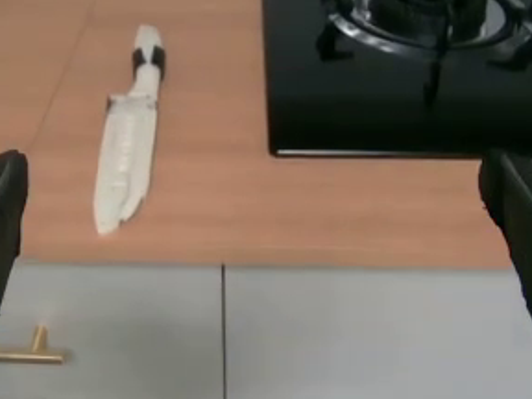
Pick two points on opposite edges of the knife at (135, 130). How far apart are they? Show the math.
Actual span ≈ 4.1 cm
Endpoints: (104, 126), (155, 133)
Span in the image = √((155 - 104)² + (133 - 126)²) = 51 px
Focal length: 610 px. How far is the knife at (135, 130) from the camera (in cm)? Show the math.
Depth = focal length × actual span / span in the image = 610 × 4.1 / 51 = 49.0 cm
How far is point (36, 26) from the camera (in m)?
0.612
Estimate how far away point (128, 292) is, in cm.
47.9
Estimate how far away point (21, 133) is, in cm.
49.3
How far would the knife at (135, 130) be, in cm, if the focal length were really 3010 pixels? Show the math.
Depth = focal length × actual span / span in the image = 3010 × 4.1 / 51 = 242.0 cm
